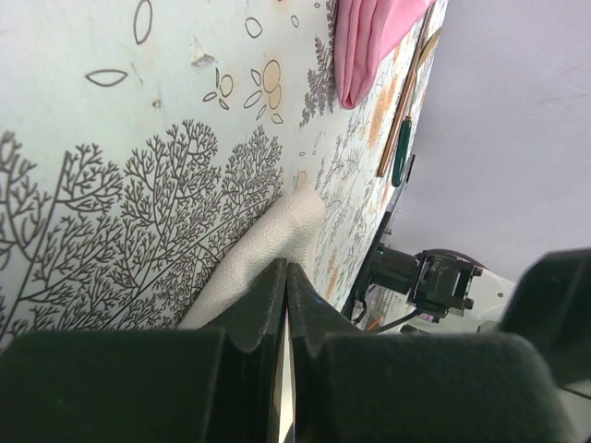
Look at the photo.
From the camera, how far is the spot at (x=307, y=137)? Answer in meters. Approx. 0.154 m
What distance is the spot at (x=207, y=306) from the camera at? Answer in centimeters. Approx. 10.7 cm
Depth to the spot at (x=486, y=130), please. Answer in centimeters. Approx. 63.6 cm
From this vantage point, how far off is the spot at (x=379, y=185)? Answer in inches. Approx. 16.3 in
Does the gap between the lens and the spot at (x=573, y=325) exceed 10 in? No
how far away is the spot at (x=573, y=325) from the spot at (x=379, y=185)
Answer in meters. Approx. 0.285 m
